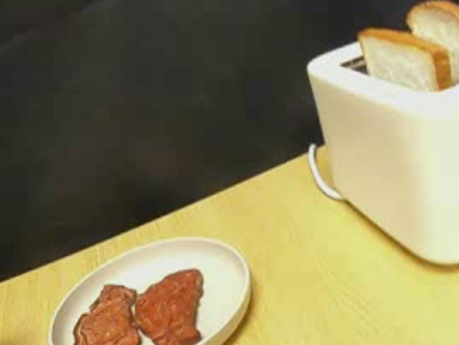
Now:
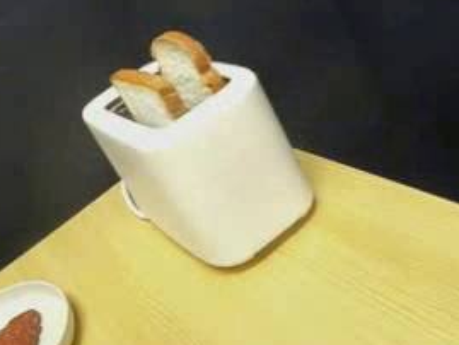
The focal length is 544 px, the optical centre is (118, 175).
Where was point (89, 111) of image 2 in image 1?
[318, 66]
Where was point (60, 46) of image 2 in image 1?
[271, 1]
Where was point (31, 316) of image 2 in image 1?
[193, 276]
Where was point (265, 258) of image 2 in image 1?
out of view
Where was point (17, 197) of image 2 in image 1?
[190, 149]
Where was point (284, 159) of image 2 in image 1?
out of view
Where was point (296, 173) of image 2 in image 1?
out of view
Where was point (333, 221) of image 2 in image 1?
out of view
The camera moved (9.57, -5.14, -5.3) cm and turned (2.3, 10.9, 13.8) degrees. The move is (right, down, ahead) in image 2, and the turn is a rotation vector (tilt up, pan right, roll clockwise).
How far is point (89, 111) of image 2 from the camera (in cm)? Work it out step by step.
Same point in image 1: (318, 66)
Lens distortion: too large to triangulate
Estimated depth ≈ 54.2 cm
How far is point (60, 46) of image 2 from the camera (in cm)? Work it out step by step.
Same point in image 1: (271, 1)
Lens distortion: too large to triangulate
Estimated depth ≈ 73.7 cm
